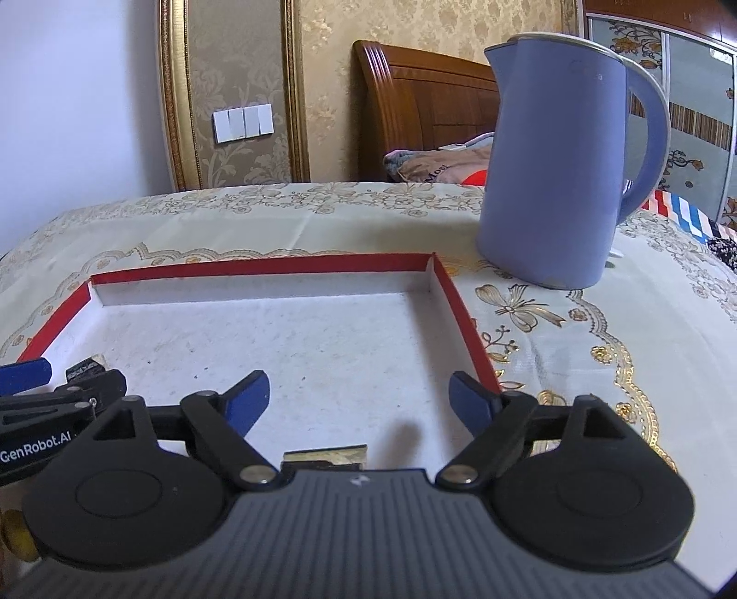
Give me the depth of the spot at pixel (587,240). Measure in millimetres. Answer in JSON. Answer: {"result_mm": 262}
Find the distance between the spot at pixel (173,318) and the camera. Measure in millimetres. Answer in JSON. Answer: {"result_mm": 256}
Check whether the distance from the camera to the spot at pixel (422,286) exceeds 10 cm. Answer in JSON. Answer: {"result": true}
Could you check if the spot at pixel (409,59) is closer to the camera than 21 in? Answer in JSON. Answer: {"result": false}
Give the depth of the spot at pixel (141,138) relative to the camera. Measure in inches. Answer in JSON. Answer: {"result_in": 29.7}
